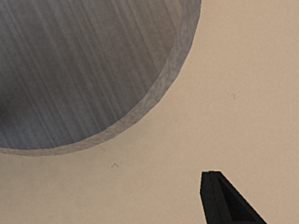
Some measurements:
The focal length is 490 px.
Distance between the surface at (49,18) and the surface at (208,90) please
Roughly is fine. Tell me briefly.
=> Roughly 6 centimetres.
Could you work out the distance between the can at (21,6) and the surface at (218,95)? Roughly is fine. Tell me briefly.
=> Around 7 centimetres.
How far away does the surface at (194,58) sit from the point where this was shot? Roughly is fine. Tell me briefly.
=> Somewhere near 14 centimetres.
